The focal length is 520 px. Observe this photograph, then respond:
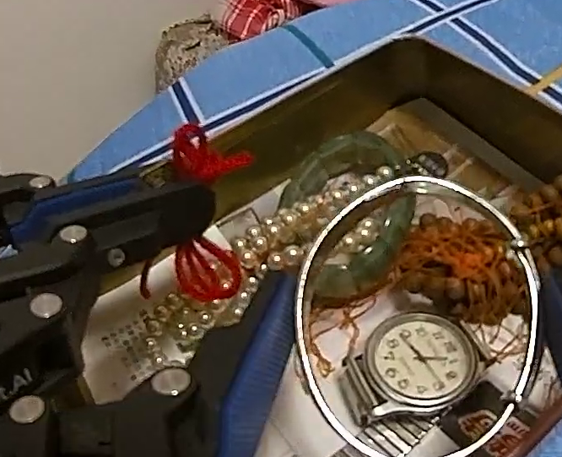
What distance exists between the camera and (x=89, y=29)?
1.015 meters

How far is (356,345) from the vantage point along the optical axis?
17.4 centimetres

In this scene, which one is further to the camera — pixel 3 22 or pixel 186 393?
pixel 3 22

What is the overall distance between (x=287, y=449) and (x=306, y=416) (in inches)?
0.52

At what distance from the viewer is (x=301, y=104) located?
0.202 meters

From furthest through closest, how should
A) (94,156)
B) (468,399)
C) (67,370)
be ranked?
(94,156) > (468,399) > (67,370)

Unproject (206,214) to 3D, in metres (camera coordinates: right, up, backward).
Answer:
(-0.023, 0.004, -0.157)

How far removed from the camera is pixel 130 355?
0.192 metres

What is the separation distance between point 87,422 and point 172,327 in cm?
11.6

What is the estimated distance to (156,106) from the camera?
11.29 inches

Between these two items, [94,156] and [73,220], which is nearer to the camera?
[73,220]

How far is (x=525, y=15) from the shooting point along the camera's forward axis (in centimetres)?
25.3

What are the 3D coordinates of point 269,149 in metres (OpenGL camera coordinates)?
(-0.005, 0.032, -0.210)

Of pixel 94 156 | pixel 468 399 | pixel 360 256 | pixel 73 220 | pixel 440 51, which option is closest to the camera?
pixel 73 220

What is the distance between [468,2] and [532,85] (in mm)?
84

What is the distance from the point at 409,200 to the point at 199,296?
8.2 cm

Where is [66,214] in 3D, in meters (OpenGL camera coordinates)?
(-0.058, 0.002, -0.131)

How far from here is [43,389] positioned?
3.83 inches

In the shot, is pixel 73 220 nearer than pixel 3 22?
Yes

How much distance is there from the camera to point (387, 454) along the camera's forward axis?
5.74 inches

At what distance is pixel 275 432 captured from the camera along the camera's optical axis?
0.163 metres

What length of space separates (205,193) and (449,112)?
0.405 ft

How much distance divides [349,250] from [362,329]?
2.9 cm
